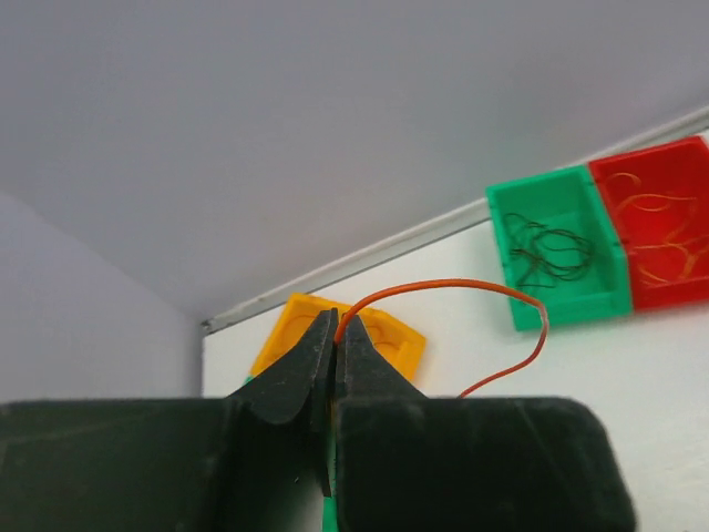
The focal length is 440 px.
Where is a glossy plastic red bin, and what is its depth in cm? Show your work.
Location: (654, 188)
Endpoints: (646, 149), (684, 303)
Apparent size = √((684 - 646)² + (303 - 149)²) = 159 px
Real size ≈ 18.1 cm
Depth = focal length × real size / apparent size = 440 × 18.1 / 159 = 50.1 cm
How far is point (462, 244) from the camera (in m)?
0.61
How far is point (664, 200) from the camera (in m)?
0.52
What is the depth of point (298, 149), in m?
0.52
